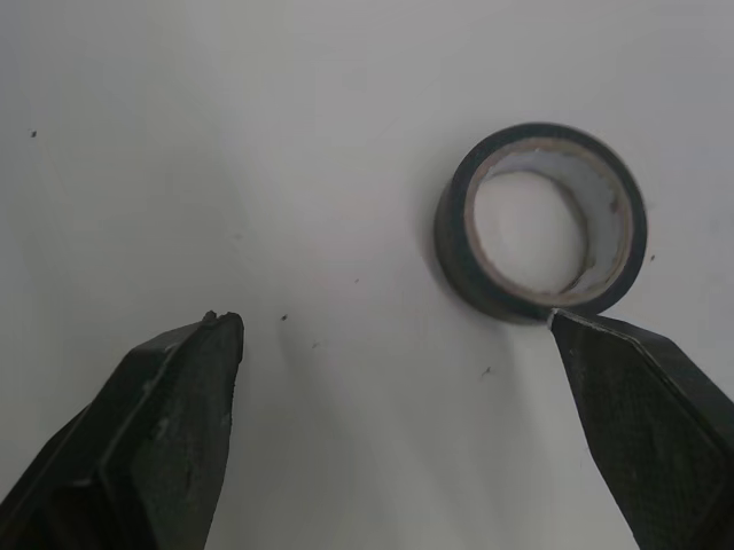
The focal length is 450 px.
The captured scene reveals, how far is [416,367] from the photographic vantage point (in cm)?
11.7

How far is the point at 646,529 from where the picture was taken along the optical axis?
0.068m

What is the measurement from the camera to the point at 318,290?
118 millimetres

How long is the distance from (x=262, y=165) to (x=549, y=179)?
80 mm

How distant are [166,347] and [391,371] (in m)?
0.061

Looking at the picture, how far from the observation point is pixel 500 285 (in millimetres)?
109

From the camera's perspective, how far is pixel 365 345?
0.116 metres

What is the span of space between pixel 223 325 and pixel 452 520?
74mm

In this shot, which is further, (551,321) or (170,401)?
(551,321)

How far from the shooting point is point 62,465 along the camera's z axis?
5.5 cm

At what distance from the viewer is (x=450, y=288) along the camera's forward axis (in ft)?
0.396

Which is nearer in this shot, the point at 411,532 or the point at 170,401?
the point at 170,401

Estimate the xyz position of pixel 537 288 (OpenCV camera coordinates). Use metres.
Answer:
(0.046, 0.003, 0.122)

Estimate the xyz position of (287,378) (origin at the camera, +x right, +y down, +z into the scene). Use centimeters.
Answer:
(-2.0, 2.5, 11.2)

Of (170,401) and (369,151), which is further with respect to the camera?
(369,151)

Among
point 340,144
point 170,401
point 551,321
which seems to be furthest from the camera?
point 340,144

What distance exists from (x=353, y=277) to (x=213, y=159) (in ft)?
0.162

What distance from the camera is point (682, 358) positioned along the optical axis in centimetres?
6.6

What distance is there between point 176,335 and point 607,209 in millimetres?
109

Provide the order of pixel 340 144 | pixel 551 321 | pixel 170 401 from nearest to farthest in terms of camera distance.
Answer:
pixel 170 401 → pixel 551 321 → pixel 340 144

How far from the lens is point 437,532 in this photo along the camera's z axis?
0.358 feet

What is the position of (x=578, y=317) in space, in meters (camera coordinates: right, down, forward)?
(0.042, 0.008, 0.089)

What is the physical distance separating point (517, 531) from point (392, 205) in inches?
3.48
